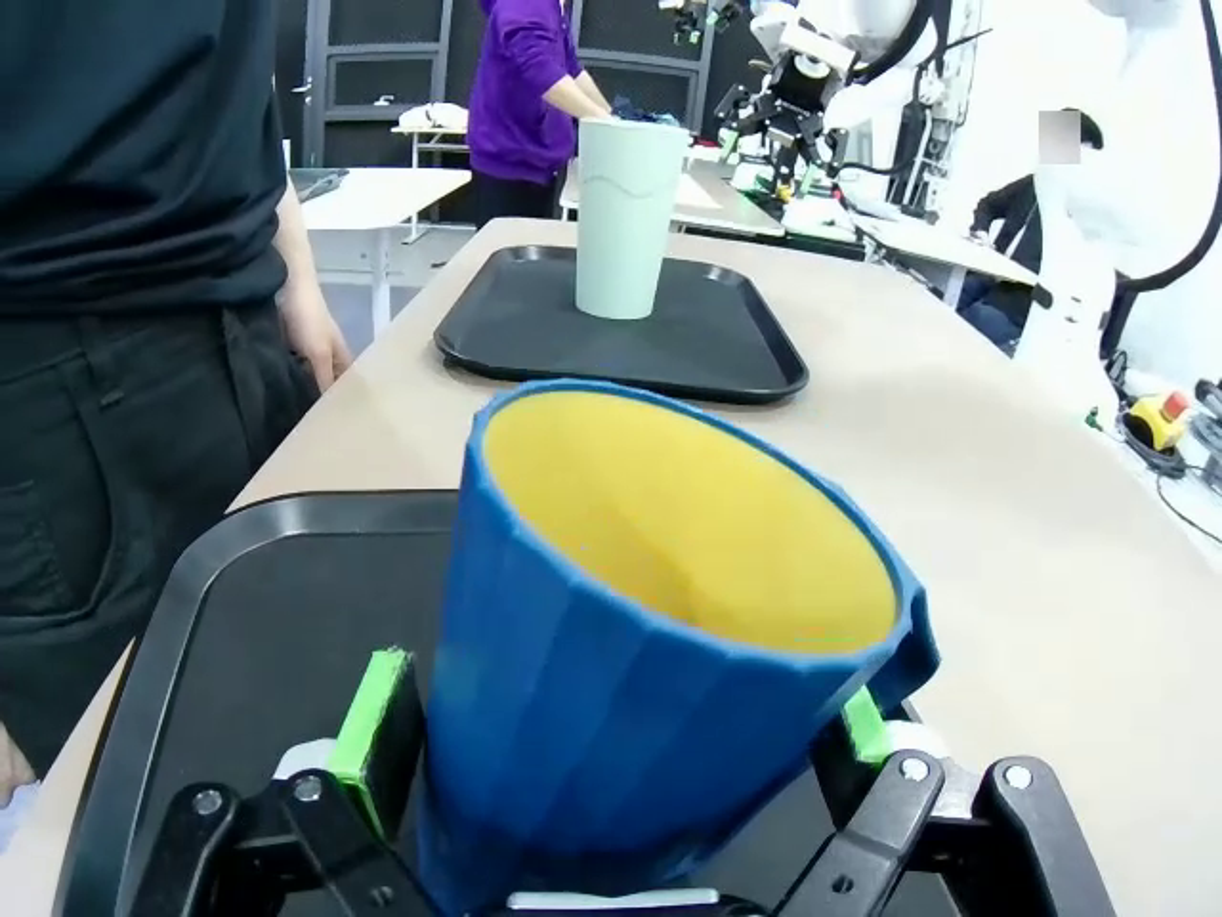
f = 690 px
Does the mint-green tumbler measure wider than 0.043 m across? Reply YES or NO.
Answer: YES.
